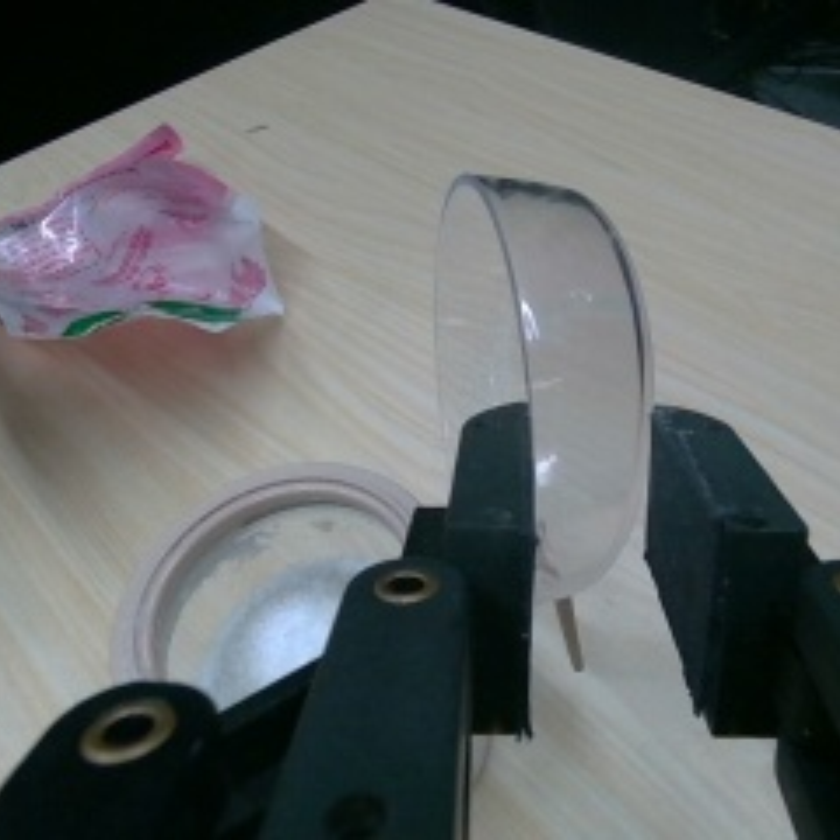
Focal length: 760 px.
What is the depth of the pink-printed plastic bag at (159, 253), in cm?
36.6
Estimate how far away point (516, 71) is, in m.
0.536
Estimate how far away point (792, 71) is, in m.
1.787
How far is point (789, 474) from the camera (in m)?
0.300
